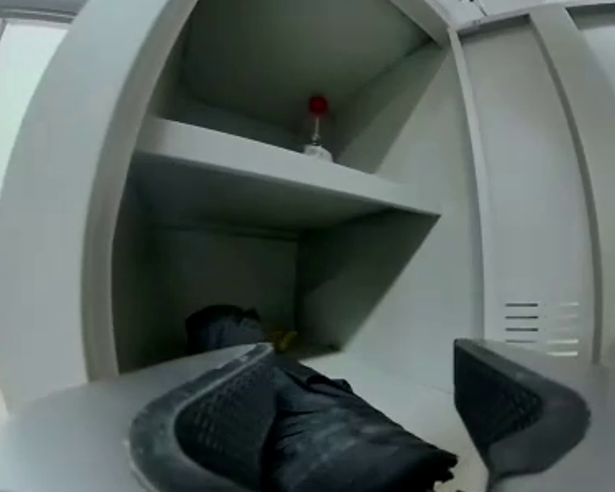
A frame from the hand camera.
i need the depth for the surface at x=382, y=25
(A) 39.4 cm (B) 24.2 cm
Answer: B
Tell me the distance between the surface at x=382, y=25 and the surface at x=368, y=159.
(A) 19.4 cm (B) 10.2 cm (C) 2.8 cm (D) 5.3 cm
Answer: A
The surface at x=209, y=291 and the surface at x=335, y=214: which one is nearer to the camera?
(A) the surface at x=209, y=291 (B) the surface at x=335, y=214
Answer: B
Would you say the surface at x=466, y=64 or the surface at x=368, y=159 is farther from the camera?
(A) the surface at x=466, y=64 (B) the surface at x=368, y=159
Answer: B
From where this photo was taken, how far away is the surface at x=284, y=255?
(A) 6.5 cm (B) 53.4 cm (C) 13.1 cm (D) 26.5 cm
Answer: B
